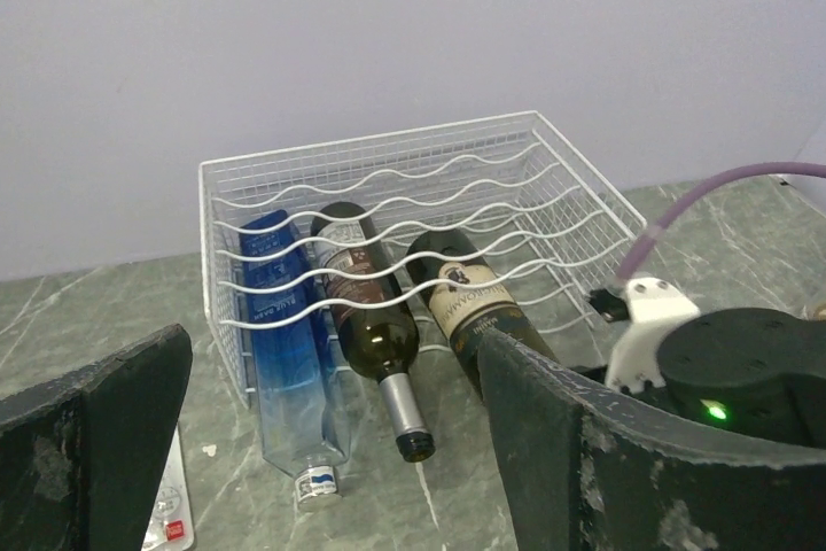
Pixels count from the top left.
Q1. Which sideways error, right or left from the camera's view, does the small white card @ x=169, y=505 have when the gripper is the reference?
A1. left

Q2. Measuring horizontal pixel position from the image's left edge, is the cream label @ x=470, y=304 nearer to that edge than the small white card @ x=169, y=505?
A2. no

